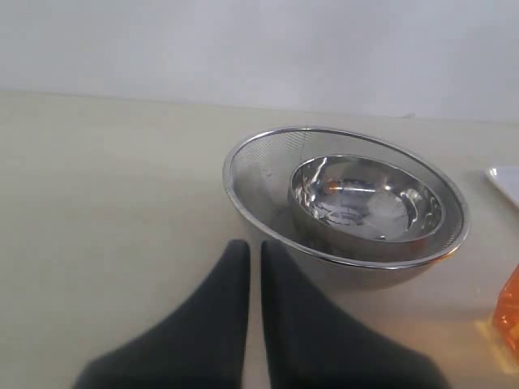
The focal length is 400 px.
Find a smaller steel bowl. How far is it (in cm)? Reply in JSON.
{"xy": [361, 207], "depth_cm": 31.7}
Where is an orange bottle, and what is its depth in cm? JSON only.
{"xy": [505, 320], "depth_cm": 33.0}
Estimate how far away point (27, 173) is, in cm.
45.3
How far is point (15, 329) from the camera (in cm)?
28.9
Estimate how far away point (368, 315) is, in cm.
33.2
